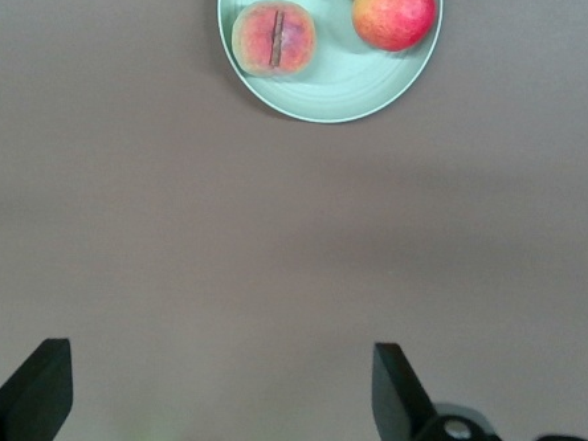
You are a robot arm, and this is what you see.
Question: If this photo were printed on thin paper and viewed through the back against a light, would the peach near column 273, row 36 appear to the left or right of the round red-yellow fruit near column 393, row 9?
a: left b: right
Answer: b

Question: For someone standing behind the camera and facing the same way, is the round red-yellow fruit near column 393, row 9 to their right or left of the peach?
a: right b: left
Answer: a

